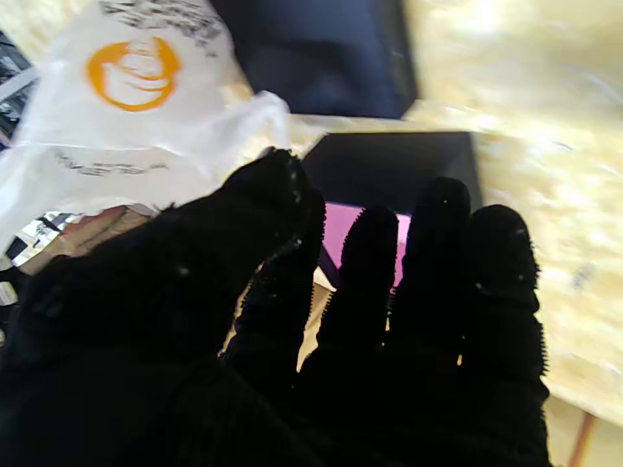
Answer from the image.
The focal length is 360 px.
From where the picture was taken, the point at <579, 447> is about 0.398 m away.
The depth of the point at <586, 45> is 0.154 m.
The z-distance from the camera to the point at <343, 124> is 0.280 m.
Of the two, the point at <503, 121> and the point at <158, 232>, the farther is the point at <503, 121>.
